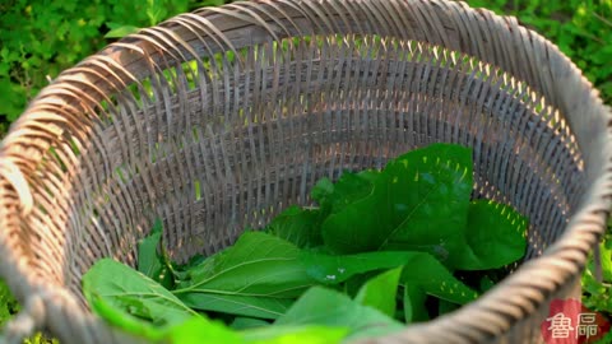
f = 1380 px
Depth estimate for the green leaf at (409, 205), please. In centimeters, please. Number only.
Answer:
96.0
